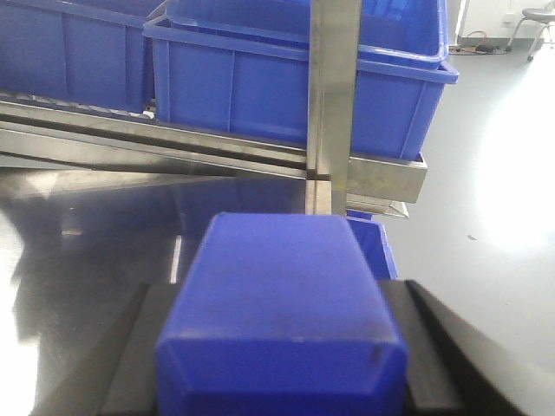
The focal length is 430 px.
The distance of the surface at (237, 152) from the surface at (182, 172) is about 9 centimeters.
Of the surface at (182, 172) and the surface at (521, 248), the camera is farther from the surface at (521, 248).
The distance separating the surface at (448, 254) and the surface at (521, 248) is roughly 31 centimeters.
